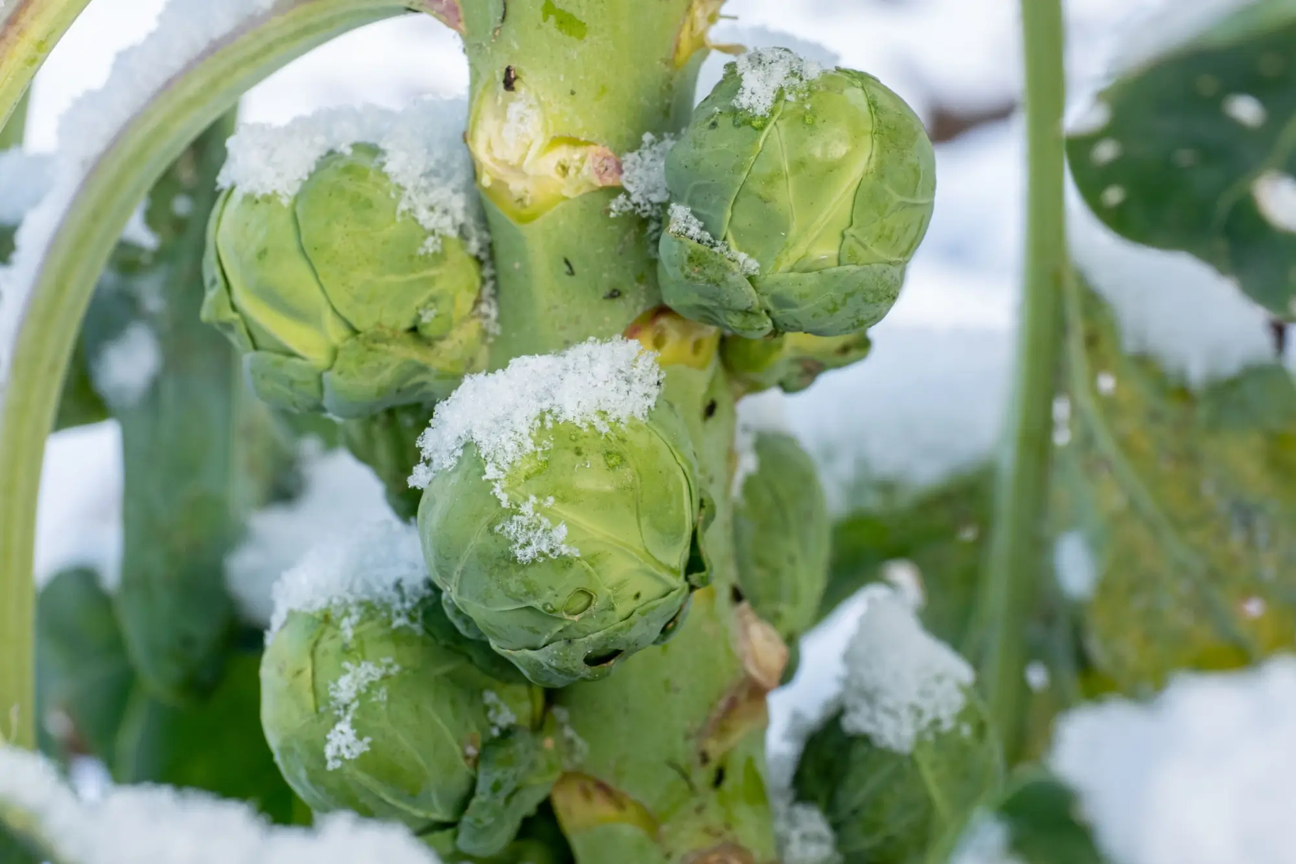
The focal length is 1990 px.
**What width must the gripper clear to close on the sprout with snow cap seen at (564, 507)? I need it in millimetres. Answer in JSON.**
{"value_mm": 34}

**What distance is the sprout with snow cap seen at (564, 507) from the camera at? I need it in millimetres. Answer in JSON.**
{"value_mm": 239}

